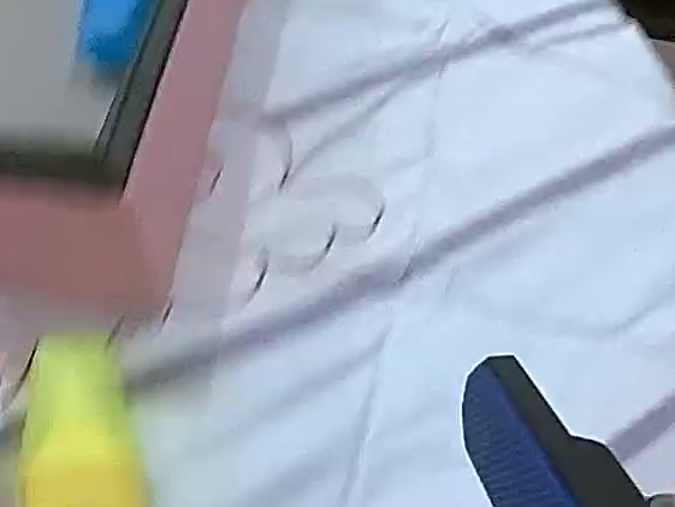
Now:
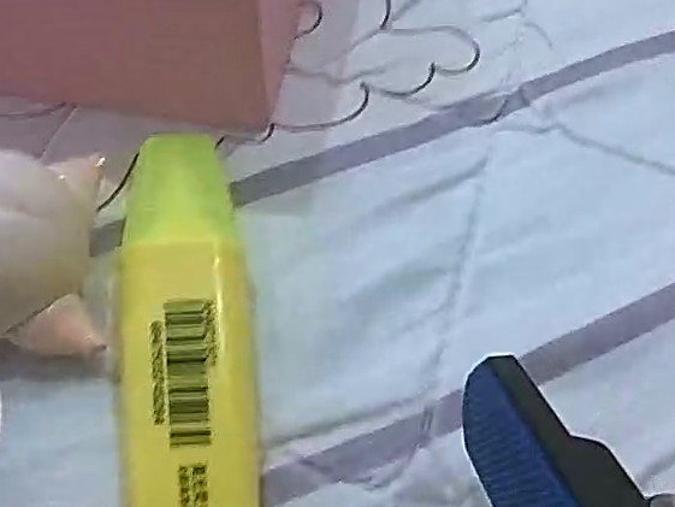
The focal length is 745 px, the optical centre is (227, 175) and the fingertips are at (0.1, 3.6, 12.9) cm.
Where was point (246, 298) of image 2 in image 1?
[142, 506]
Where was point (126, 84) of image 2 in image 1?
[23, 269]
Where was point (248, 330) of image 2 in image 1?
out of view
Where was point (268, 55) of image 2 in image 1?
[156, 246]
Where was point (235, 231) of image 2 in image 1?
[130, 435]
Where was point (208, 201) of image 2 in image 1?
[101, 415]
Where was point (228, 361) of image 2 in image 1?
out of view
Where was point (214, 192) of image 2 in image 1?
[107, 403]
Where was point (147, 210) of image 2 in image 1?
[43, 423]
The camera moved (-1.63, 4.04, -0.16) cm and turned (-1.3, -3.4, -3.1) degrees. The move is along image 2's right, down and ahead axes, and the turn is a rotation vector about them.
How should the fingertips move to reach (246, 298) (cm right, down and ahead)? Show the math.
Same point in image 1: (142, 506)
Lens distortion: too large to triangulate
Depth ≈ 14.3 cm
Right of the camera = (x - centre x) * depth / focal length = (246 - 227) * 14.3 / 745 = 0.4 cm
Down from the camera = (y - centre y) * depth / focal length = (298 - 175) * 14.3 / 745 = 2.4 cm
From the fingertips = (right, down, depth) - fingertips = (0.4, 2.4, 14.3) - (0.1, 3.6, 12.9) = (0.3, -1.2, 1.4) cm
If I closed now, would that point be between the fingertips? no
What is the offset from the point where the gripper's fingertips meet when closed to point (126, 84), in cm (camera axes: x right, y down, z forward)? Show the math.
Same point in image 1: (23, 269)
Lens distortion: small
With the camera's turn undone = (23, 269) rotated by (1.3, 3.4, 3.1) degrees = (66, 241)
Disparity in y = 241 - 84 = 157 px
Pixels from centre = 241 - 175 = 66 px
Depth = (focal length * move down - pixels from centre * move ahead) / disparity = (745 * 4.04 - 66 * (-0.16)) / 157 = (3009.8 - (-10.56)) / 157 = 3020.36 / 157 = 19.2 cm
Right of the camera = (x - centre x) * depth / focal length = (126 - 227) * 19.2 / 745 = -2.6 cm
Down from the camera = (y - centre y) * depth / focal length = (84 - 175) * 19.2 / 745 = -2.3 cm
From the fingertips = (right, down, depth) - fingertips = (-2.6, -2.3, 19.2) - (0.1, 3.6, 12.9) = (-2.7, -5.9, 6.3) cm
If I closed now, would that point be between the fingertips? no
